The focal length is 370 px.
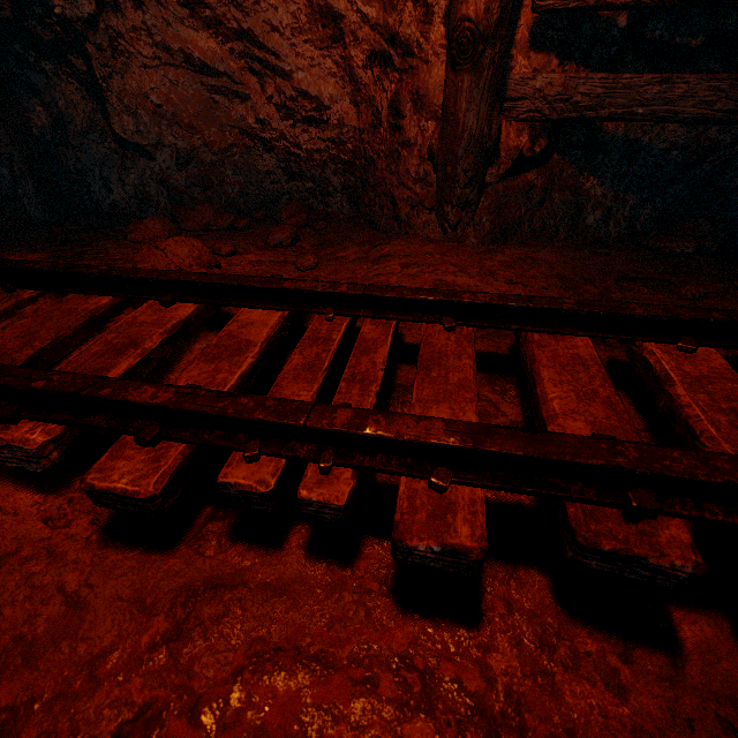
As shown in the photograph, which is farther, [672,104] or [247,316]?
[672,104]

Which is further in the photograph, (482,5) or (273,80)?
(273,80)

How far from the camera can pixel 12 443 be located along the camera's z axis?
100 centimetres

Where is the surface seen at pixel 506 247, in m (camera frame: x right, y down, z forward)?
(1.01, -0.89, 2.70)

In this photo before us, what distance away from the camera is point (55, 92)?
3.30 metres

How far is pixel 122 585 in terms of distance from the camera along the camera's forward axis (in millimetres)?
907

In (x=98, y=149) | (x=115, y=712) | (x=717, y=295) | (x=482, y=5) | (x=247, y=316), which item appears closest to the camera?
(x=115, y=712)

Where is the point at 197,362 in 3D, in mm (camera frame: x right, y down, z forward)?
(-585, -22, 1261)

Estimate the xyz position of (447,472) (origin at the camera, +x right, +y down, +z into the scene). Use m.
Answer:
(0.18, 0.24, 0.85)

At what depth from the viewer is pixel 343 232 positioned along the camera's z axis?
10.2 ft

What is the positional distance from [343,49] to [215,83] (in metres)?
1.13

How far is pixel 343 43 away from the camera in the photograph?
2711mm

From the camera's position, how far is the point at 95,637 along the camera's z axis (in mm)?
822

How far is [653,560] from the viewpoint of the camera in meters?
0.74

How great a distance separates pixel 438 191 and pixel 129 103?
275 centimetres

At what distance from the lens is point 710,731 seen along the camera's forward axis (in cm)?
77

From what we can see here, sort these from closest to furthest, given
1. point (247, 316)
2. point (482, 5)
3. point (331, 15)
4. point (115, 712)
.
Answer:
point (115, 712), point (247, 316), point (482, 5), point (331, 15)

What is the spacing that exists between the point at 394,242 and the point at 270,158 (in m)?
1.63

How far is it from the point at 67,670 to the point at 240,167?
11.9 ft

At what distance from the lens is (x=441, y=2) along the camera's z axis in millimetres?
2256

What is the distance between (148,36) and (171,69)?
0.74 feet

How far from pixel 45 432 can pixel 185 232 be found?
7.77 ft

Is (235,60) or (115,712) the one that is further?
(235,60)
